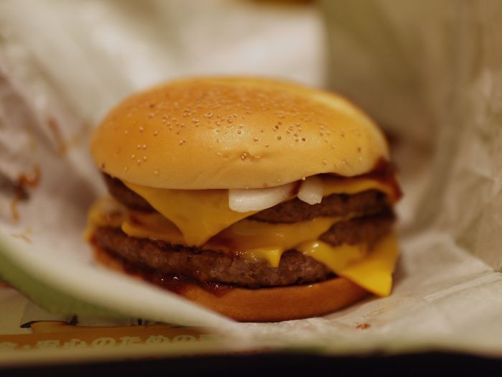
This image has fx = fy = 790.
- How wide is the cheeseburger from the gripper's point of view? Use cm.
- Roughly 10.3 centimetres
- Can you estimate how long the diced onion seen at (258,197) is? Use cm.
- Roughly 2.1 centimetres
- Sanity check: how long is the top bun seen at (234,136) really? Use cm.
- Roughly 9.7 centimetres
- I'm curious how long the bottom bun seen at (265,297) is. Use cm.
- Roughly 9.2 centimetres
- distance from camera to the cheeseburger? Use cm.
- Roughly 25.7 centimetres
